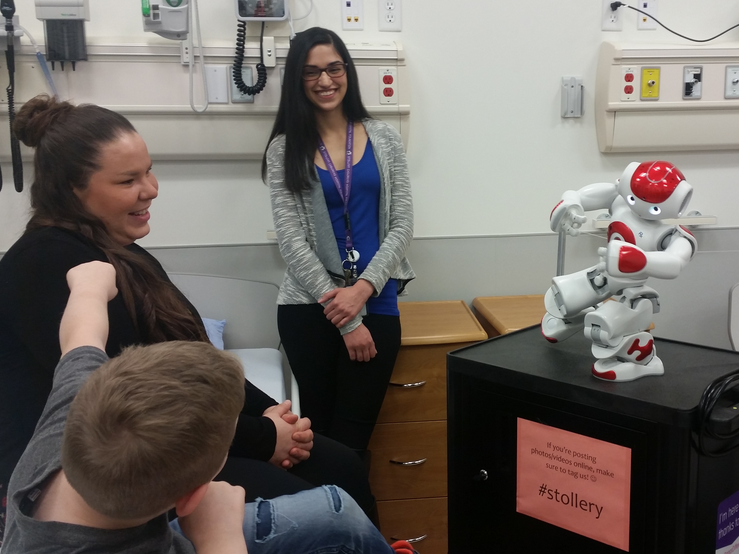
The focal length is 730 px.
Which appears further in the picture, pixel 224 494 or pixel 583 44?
pixel 583 44

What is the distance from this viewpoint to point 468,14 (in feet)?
7.80

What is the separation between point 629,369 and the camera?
1208mm

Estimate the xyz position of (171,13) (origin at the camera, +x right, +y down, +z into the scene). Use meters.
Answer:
(-0.56, -0.75, 2.14)

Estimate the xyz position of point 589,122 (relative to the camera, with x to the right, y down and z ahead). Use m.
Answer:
(0.76, -0.54, 2.47)

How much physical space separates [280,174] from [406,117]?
53cm

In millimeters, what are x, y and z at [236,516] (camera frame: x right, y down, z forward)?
(-175, 320, 1018)

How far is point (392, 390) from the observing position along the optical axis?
2115 millimetres

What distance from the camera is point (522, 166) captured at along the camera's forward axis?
2.49 m

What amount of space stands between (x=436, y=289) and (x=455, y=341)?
19.1 inches

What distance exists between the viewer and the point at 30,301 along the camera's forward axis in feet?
3.97

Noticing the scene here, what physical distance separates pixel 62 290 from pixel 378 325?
1015 mm

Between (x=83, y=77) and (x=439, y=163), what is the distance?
3.68 feet

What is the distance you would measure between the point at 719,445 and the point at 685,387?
0.35ft

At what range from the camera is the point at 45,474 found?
0.93 m

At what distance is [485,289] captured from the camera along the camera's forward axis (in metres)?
2.57

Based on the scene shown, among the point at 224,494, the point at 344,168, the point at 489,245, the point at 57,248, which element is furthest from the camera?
the point at 489,245

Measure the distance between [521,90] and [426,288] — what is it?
750 millimetres

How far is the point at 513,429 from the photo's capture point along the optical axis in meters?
1.28

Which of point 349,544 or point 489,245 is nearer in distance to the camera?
point 349,544

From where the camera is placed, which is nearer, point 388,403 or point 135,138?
point 135,138

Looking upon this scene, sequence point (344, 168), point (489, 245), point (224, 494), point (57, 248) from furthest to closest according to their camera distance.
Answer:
1. point (489, 245)
2. point (344, 168)
3. point (57, 248)
4. point (224, 494)

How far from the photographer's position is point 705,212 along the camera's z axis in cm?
252
